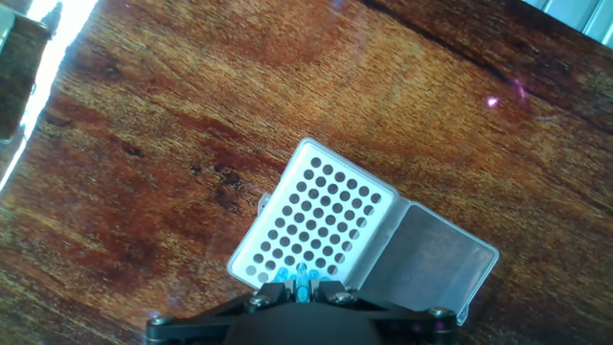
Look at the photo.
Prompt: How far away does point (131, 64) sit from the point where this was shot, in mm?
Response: It's about 373 mm away.

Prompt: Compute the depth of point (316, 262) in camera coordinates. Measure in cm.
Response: The camera is 32.5 cm from point (316, 262).

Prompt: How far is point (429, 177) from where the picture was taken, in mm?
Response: Roughly 378 mm.

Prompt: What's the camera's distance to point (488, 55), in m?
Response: 0.372 m from the camera.

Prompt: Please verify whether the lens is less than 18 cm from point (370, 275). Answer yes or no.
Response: no

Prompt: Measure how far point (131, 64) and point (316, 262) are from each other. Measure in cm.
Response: Around 23.0 cm, point to point.

